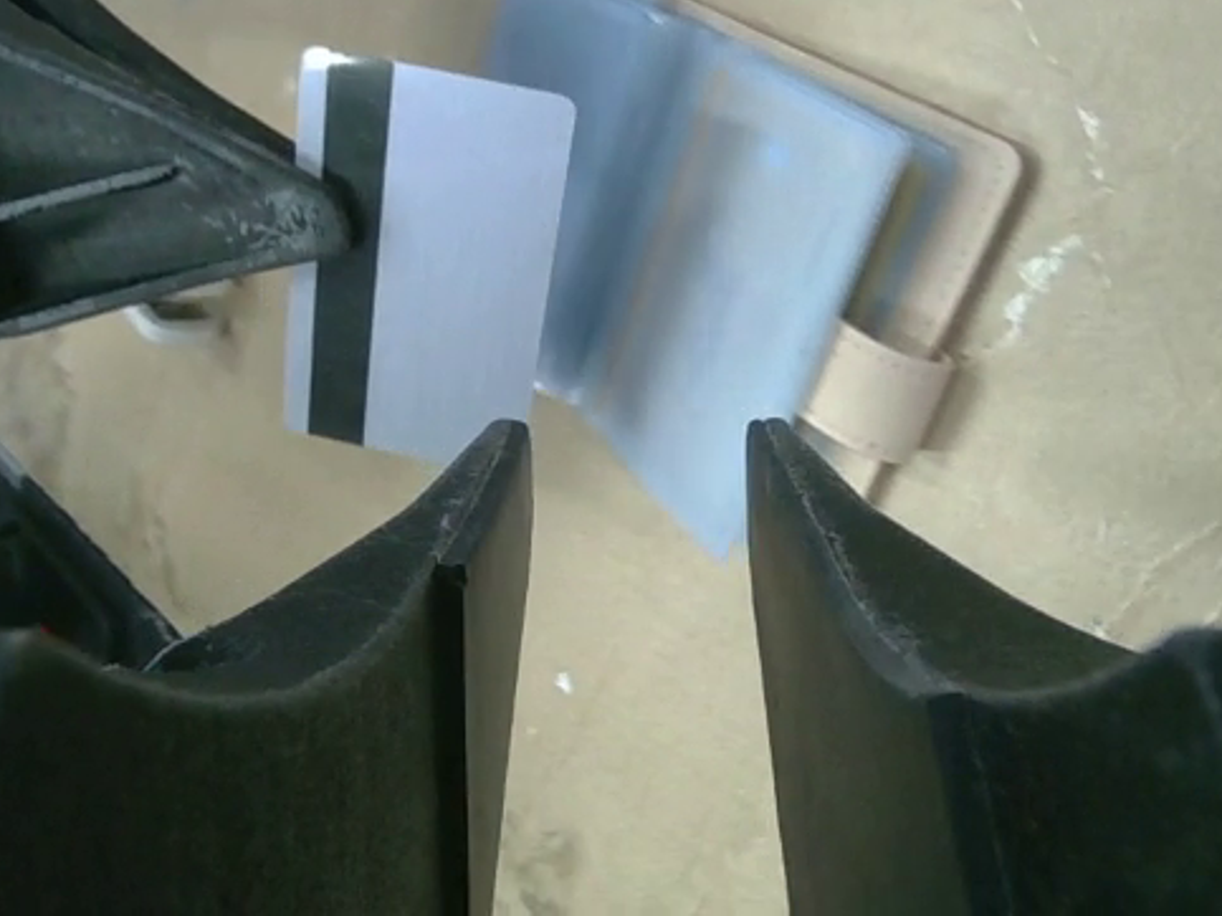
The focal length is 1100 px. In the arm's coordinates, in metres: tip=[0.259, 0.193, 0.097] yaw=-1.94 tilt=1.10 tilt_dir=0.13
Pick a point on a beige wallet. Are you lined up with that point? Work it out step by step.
Beige wallet: pixel (876, 398)
Where the gripper would land if lowered vertically: (906, 410)
Error right in the image ≈ -0.005 m
Error up in the image ≈ 0.002 m
Image right, in the arm's axes = (cos(yaw), sin(yaw)) = (cos(-1.94), sin(-1.94)) = (-0.361, -0.933)
Image up, in the arm's axes = (-sin(yaw), cos(yaw)) = (0.933, -0.361)
Move = error right * image right + error up * image up = -0.005 * (-0.361, -0.933) + 0.002 * (0.933, -0.361) = (0.004, 0.004) m
New position = tip + move = (0.259, 0.193) + (0.004, 0.004) = (0.263, 0.197) m
Distance to move = sqrt(0.004^2 + 0.004^2) = 0.006 m
Lined up (within 0.02 m)? 0.006 < 0.02, so yes
